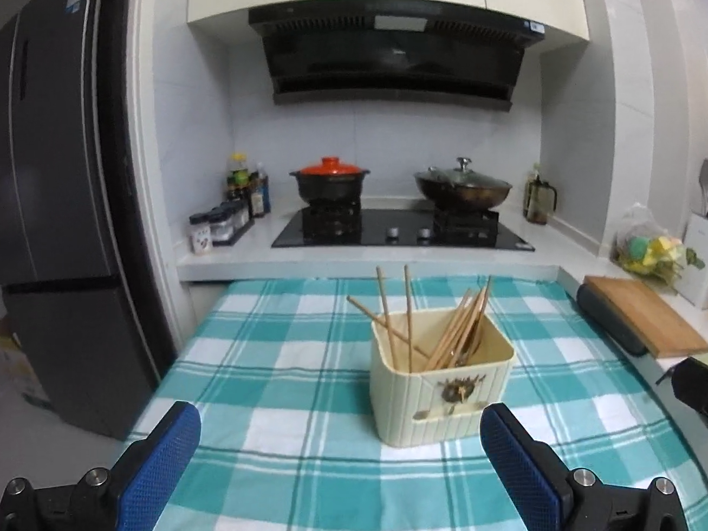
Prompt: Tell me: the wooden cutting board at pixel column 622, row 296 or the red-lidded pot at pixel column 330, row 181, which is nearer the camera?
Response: the wooden cutting board

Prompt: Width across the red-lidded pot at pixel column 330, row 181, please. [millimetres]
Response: 198 mm

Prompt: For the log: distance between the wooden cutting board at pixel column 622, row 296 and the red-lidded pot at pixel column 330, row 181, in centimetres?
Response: 81.5 cm

